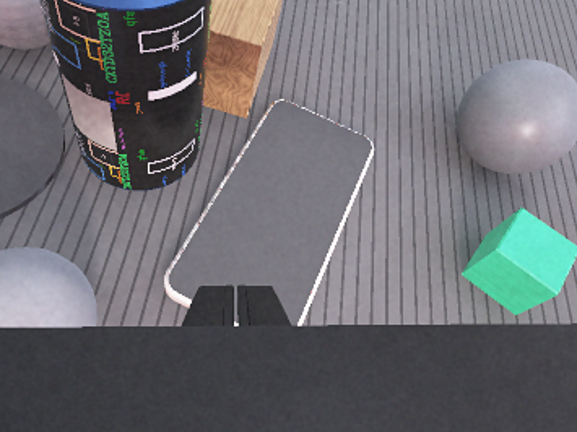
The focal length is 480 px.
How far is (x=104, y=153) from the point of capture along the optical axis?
8.74 inches

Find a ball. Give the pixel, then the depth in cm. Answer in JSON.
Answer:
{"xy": [20, 293], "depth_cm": 16.1}

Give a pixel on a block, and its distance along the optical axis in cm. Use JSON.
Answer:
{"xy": [520, 262], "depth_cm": 24.1}

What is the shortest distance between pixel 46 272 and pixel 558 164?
1.038ft

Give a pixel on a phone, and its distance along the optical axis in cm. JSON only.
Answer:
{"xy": [275, 211], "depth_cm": 25.5}

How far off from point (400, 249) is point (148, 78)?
16.4 centimetres

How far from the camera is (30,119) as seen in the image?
25.5cm

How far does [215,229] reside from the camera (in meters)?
0.24

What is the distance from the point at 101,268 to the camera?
0.747ft

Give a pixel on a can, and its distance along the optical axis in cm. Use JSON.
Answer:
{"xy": [127, 31], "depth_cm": 16.0}

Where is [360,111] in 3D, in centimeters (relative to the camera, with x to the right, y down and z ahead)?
(4.6, -6.9, 31.6)

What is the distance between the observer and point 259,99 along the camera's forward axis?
30.3 centimetres

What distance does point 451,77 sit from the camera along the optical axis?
1.154 ft

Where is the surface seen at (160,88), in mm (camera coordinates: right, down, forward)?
(-52, -52, 188)

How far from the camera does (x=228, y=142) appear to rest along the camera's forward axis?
28.1 cm

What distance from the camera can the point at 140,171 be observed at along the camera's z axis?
9.17 inches

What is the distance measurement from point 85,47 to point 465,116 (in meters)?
0.21
